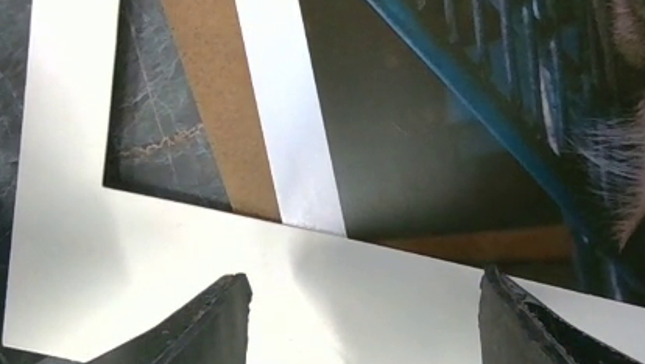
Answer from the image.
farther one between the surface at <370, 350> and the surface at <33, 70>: surface at <33, 70>
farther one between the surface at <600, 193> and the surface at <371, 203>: surface at <371, 203>
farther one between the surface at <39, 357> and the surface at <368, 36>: surface at <39, 357>
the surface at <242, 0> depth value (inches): 7
